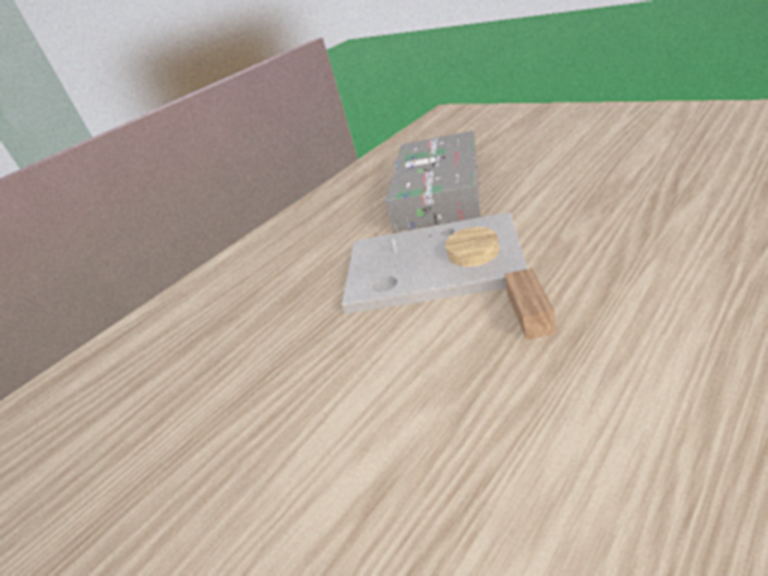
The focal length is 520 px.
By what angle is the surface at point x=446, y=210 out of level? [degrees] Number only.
90
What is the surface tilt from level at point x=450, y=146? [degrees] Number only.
0
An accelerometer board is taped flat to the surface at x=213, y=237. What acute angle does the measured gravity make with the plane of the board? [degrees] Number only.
0
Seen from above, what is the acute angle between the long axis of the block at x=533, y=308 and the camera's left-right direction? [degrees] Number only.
87
